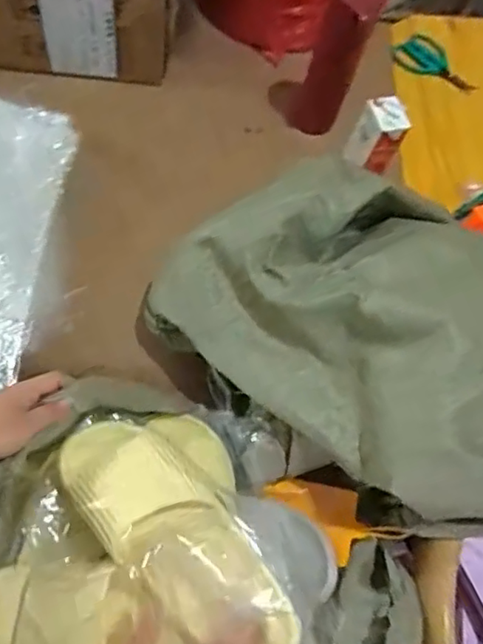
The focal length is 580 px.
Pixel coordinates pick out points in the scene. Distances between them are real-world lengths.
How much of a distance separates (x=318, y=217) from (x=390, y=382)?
183mm

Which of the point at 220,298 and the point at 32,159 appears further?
the point at 32,159

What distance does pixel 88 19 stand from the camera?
82.2 cm

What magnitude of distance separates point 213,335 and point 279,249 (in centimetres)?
11.4

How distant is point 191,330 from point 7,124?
0.406 meters

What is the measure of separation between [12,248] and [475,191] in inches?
25.86

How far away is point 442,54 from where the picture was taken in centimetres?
101.9

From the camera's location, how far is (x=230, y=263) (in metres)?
0.641

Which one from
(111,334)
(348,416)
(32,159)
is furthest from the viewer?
(111,334)

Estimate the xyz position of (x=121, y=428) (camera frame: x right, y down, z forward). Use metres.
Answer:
(-0.119, 0.105, 0.552)

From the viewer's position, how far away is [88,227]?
3.154ft

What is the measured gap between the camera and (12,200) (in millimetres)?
735

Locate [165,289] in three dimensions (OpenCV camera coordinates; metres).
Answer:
(-0.091, -0.036, 0.666)

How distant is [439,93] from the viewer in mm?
1028

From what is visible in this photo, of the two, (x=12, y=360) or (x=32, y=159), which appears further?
(x=32, y=159)

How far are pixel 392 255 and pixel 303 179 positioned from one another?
0.413ft

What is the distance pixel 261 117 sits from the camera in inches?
35.45

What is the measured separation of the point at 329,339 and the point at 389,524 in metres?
0.206

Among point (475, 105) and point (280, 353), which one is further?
point (475, 105)

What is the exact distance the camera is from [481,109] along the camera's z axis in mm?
1015

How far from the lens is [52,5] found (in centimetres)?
79.9

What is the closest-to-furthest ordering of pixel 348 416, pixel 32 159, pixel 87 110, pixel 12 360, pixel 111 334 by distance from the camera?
pixel 348 416 < pixel 12 360 < pixel 32 159 < pixel 87 110 < pixel 111 334

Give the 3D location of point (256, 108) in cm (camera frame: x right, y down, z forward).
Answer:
(1.4, -31.3, 89.5)
